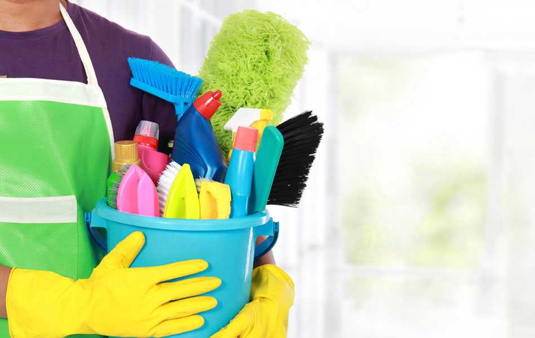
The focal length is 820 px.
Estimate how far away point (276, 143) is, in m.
1.143
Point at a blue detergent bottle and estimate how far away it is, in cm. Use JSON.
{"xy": [200, 139], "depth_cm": 121.6}
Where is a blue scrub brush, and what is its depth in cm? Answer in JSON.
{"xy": [165, 83], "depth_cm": 136.9}
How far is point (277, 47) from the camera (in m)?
1.361
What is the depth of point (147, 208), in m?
1.134
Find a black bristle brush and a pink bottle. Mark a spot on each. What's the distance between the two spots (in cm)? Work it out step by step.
Black bristle brush: pixel (295, 158), depth ≈ 129.7 cm
Pink bottle: pixel (150, 150), depth ≈ 126.8 cm
Gap across the image ≈ 22.6 cm
Depth gap = 129.7 - 126.8 = 2.9 cm
Total distance = √(gap across the image² + depth gap²) = √(22.6² + 2.9²) = 22.8 cm
